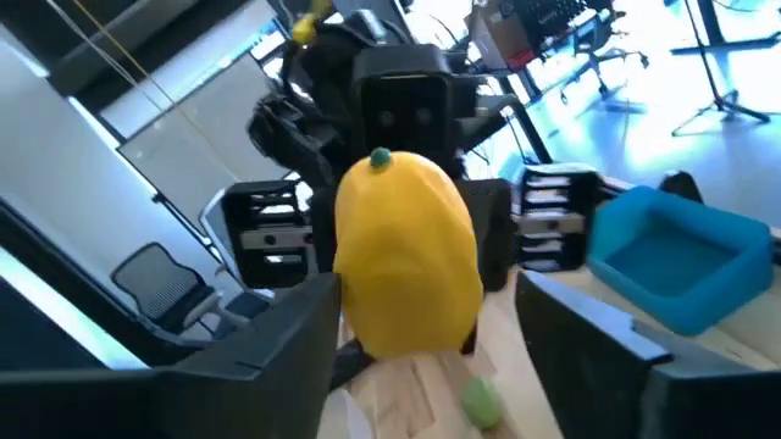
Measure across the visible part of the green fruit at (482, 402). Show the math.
Actual size ~ 4.3 cm
Endpoints: (465, 411), (498, 395)
Size in pixels = sqrt((498 - 465)**2 + (411 - 395)**2) = 37 px
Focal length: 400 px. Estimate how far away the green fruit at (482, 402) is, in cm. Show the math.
Depth = focal length * actual size / size in pixels = 400 * 4.3 / 37 = 46.5 cm
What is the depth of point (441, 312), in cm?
11.1
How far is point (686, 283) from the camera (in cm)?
44.6
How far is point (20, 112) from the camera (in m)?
2.98
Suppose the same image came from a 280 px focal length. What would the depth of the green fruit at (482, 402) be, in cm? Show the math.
Depth = focal length * actual size / size in pixels = 280 * 4.3 / 37 = 32.5 cm
